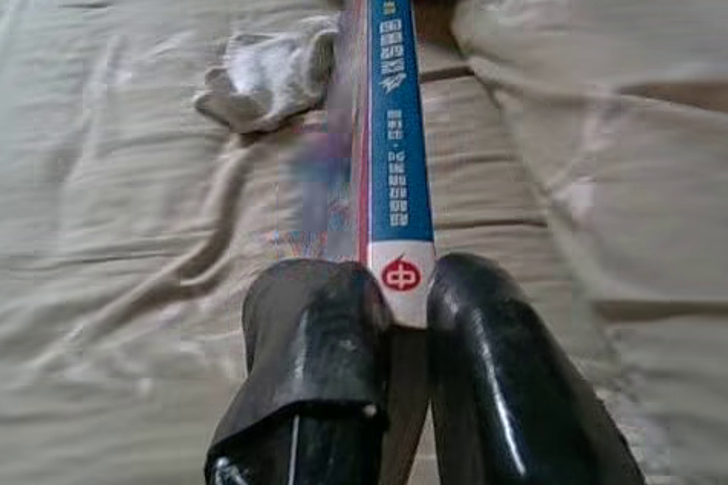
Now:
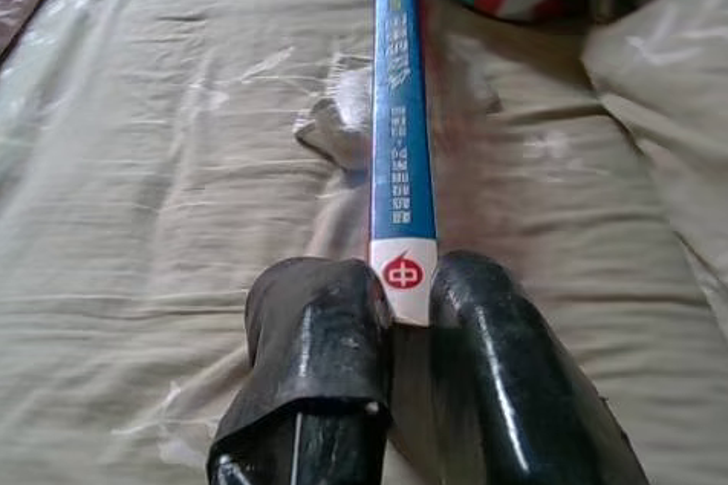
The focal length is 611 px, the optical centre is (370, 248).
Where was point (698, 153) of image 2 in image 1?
[534, 96]
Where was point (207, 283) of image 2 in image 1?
[111, 235]
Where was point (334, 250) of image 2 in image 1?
[231, 200]
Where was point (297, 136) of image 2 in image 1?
[196, 106]
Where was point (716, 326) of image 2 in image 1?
[550, 240]
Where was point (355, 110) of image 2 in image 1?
[248, 79]
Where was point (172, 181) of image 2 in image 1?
[79, 150]
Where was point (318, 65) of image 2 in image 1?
[218, 43]
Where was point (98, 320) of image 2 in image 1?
[9, 272]
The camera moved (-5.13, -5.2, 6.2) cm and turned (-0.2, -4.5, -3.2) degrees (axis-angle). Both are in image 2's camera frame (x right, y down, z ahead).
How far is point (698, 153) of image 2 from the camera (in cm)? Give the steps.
Match in image 1: (534, 96)
Lens distortion: small
With the camera's turn undone = (534, 96) rotated by (0.2, 4.5, 3.2) degrees = (595, 101)
Disparity in x = 595 - 698 = -103 px
Pixels from centre = 595 - 370 = 225 px
Depth = (focal length * move right - pixels from centre * move ahead) / disparity = (611 * (-5.13) - 225 * 6.2) / (-103) = (-3134.43 - 1395) / (-103) = -4529.43 / (-103) = 44.0 cm
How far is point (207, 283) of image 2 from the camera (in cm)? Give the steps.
Match in image 1: (111, 235)
Lens distortion: small
With the camera's turn undone = (111, 235) rotated by (0.2, 4.5, 3.2) degrees = (167, 221)
Disparity in y = 221 - 283 = -62 px
Pixels from centre = 221 - 248 = -27 px
Depth = (focal length * move down - pixels from centre * move ahead) / disparity = (611 * (-5.2) - (-27) * 6.2) / (-62) = (-3177.2 - (-167.4)) / (-62) = -3009.8 / (-62) = 48.5 cm
